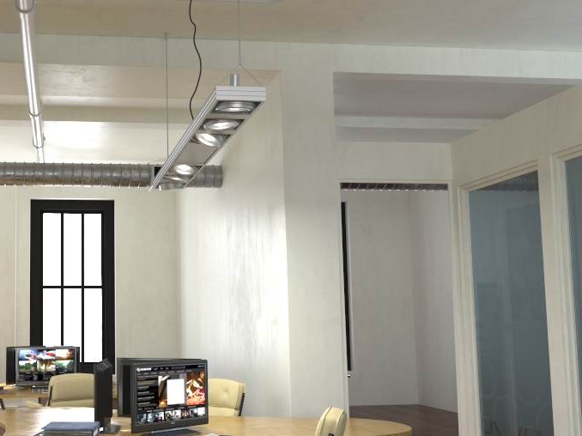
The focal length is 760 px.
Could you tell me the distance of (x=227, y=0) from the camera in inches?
266

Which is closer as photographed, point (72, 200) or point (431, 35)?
point (431, 35)

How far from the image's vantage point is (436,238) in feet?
48.5

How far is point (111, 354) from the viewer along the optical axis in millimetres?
13848

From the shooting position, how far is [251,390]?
891 centimetres

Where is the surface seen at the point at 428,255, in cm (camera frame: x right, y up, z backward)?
(252, -71, -1506)

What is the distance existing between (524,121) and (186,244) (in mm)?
7224

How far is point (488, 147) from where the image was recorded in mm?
7720

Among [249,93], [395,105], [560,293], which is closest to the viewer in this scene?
[249,93]

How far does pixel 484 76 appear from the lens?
8.62m

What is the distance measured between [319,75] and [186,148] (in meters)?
2.75

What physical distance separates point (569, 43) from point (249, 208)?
147 inches

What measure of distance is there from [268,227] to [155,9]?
2.62 metres

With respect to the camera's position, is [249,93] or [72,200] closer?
[249,93]

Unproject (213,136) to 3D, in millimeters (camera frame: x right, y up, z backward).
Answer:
(-543, 567, -5341)

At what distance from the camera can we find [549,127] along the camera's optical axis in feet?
22.5

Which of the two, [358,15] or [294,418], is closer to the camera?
[294,418]

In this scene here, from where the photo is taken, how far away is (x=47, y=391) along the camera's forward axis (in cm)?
902

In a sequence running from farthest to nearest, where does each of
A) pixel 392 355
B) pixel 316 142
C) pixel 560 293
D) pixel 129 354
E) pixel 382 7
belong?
1. pixel 392 355
2. pixel 129 354
3. pixel 316 142
4. pixel 382 7
5. pixel 560 293

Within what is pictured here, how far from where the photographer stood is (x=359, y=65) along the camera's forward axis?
8.20 metres

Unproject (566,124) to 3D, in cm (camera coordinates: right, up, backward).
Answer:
(214, 73, -666)

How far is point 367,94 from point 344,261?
5.94 metres

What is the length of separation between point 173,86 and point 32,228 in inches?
266
